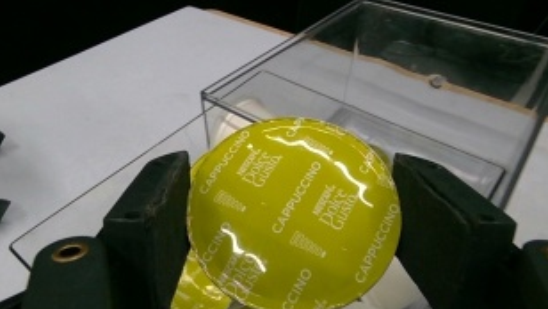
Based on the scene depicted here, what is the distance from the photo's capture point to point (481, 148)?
0.34 meters

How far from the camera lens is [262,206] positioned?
8.4cm

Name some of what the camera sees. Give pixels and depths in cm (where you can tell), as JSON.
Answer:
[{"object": "coffee capsule", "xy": [292, 213], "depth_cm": 8.3}, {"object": "clear box", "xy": [452, 70]}]

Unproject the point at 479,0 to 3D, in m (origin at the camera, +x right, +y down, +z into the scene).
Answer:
(0.729, -0.546, 1.413)

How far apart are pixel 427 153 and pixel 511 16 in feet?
4.78

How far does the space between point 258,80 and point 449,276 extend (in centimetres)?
18.1

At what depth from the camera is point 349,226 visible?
8.2 cm

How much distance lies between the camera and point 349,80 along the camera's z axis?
1.234 feet

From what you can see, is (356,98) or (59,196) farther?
(356,98)

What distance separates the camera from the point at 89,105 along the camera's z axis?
15.73 inches

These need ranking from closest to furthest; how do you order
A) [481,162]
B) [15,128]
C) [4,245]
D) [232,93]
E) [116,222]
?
[116,222]
[481,162]
[232,93]
[4,245]
[15,128]

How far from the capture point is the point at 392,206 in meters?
0.09

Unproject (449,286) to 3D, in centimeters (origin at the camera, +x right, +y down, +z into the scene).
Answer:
(3.3, 2.5, 7.4)

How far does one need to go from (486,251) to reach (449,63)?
10.77 inches

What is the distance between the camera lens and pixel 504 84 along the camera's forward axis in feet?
0.96

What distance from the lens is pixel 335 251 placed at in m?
0.08

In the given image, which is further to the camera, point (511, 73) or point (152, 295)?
point (511, 73)

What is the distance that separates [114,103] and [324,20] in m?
0.24
